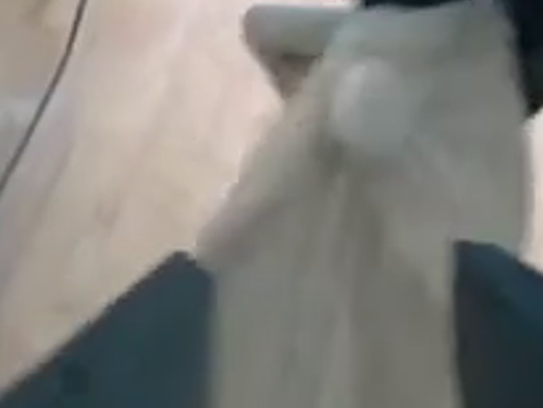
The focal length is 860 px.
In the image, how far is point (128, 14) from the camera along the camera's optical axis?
47.7 centimetres

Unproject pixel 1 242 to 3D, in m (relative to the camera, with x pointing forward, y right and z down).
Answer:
(0.386, -0.122, 0.017)

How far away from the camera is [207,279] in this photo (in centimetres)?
9.7

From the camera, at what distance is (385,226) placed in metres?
0.147

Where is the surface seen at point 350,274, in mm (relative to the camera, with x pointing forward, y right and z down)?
(149, 13, 12)

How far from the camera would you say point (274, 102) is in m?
0.457

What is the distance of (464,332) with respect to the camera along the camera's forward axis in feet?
0.336

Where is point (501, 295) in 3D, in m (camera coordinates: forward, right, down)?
(0.090, 0.024, 0.009)

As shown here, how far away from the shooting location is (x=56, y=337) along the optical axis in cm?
36.7

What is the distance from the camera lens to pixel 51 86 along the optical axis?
437mm

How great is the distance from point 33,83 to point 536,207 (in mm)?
265

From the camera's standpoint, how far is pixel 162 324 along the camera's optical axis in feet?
0.271

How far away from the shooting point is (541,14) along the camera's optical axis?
17.4cm

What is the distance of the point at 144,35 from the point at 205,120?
67 millimetres

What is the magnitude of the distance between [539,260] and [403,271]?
0.297 m
